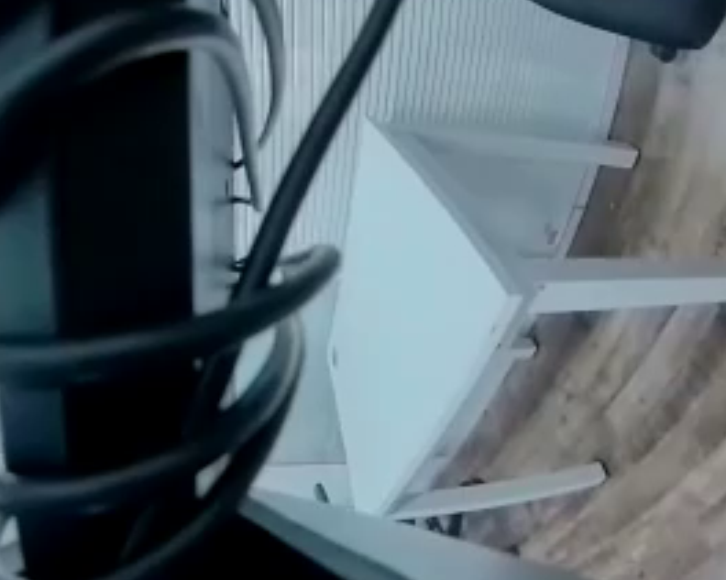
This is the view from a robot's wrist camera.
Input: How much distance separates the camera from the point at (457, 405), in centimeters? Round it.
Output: 61
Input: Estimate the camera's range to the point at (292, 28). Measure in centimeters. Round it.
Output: 78
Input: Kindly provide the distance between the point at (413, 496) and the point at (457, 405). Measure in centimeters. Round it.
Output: 60
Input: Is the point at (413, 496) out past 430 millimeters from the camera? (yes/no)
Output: yes
